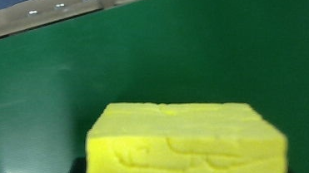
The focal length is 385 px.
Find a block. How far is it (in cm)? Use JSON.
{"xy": [186, 170], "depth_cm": 12.6}
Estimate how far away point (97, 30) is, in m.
0.187
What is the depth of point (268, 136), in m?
0.126
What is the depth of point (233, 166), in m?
0.126
